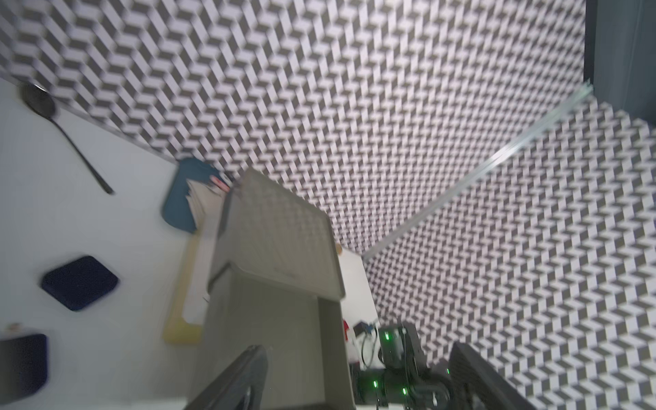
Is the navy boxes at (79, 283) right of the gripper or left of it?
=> left
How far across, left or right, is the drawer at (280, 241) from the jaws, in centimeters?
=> left: 10.6
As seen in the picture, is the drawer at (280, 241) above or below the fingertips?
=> Above.
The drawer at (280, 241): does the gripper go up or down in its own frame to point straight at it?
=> down
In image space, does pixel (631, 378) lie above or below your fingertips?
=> Below.
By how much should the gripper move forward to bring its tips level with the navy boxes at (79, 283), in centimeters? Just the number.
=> 17.7
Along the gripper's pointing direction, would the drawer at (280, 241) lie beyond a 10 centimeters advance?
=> Yes.
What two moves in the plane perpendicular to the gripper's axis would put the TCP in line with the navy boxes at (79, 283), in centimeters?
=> left: 36.0 / down: 12.3
